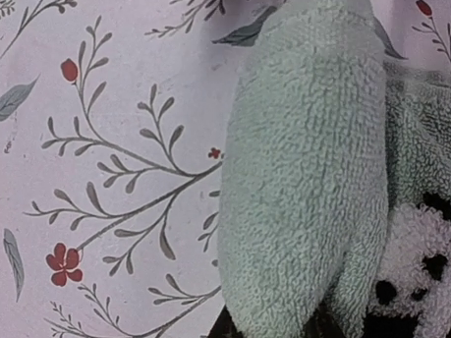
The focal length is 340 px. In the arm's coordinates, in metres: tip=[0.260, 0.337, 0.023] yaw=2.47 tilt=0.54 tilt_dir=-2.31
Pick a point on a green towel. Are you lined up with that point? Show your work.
Green towel: pixel (331, 251)
Spot straight below the gripper: (275, 312)
Gap right in the image ≈ 0.013 m
Gap up in the image ≈ 0.024 m
Image right, in the arm's axes = (cos(yaw), sin(yaw)) = (cos(2.47), sin(2.47)) = (-0.783, 0.622)
Image up, in the arm's axes = (-sin(yaw), cos(yaw)) = (-0.622, -0.783)
Move = gap right × image right + gap up × image up = 0.013 × (-0.783, 0.622) + 0.024 × (-0.622, -0.783) = (-0.025, -0.011) m
New position = tip + move = (0.260, 0.337) + (-0.025, -0.011) = (0.235, 0.326) m
Distance to move = √((-0.025)² + (-0.011)²) = 0.027 m
Lined up (within 0.02 m)? 0.027 ≥ 0.02, so no
